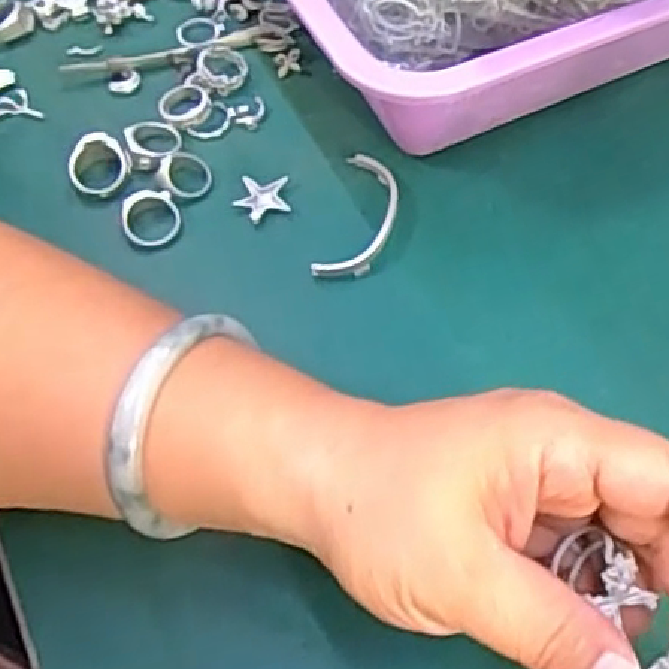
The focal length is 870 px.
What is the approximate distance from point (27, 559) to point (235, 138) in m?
0.192

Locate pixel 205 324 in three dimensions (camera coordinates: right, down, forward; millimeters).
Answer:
(-40, -5, 294)

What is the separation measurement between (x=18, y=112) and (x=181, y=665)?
0.831ft

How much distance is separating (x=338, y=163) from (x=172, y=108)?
0.082 m

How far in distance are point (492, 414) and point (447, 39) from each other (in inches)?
7.41

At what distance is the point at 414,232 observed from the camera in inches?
15.13

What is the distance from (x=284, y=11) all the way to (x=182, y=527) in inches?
10.24

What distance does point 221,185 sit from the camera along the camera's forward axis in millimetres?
398

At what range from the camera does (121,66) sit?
0.430 m

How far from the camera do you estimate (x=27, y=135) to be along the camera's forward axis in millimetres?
418

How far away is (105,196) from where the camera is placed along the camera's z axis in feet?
1.297

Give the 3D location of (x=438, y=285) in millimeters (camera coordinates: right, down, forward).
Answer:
(45, -22, 374)

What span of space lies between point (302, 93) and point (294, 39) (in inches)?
1.32

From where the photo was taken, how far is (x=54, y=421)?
0.933ft

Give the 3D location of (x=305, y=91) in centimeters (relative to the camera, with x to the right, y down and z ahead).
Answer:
(-1.5, -12.1, 42.7)

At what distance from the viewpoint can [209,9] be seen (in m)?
0.450

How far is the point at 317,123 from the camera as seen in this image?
16.45 inches

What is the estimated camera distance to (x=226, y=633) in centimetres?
31.5
